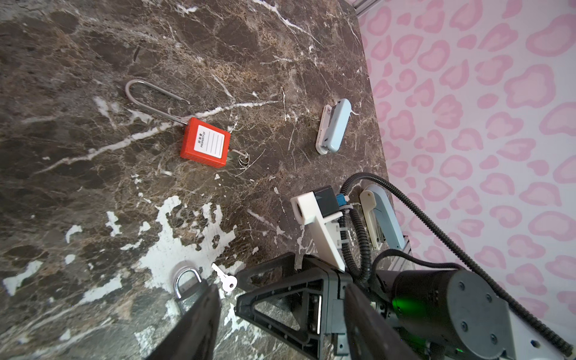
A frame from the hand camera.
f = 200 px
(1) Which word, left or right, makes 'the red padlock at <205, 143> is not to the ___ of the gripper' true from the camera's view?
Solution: Right.
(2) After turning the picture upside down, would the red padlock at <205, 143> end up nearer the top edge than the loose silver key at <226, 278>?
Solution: No.
